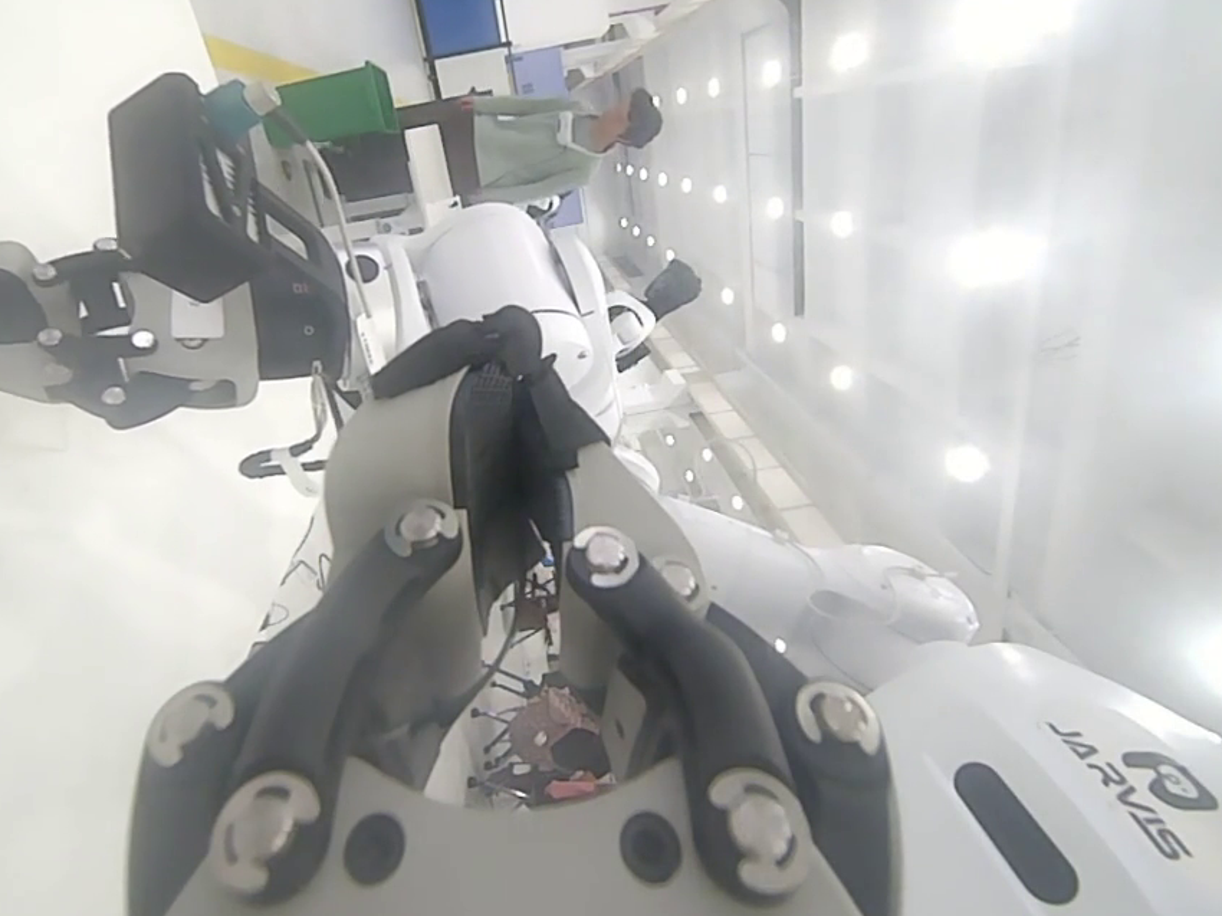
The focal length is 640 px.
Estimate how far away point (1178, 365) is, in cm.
380.2
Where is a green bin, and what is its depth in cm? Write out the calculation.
Position in the image: (351, 102)
Edges: (297, 119), (392, 95)
Size in pixels = sqrt((392 - 297)^2 + (119 - 95)^2) = 98 px
Physical size ≈ 37.4 cm
Distance = focal length * physical size / size in pixels = 640 * 37.4 / 98 = 244.2 cm
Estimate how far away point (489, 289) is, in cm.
33.4
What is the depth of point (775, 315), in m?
7.066
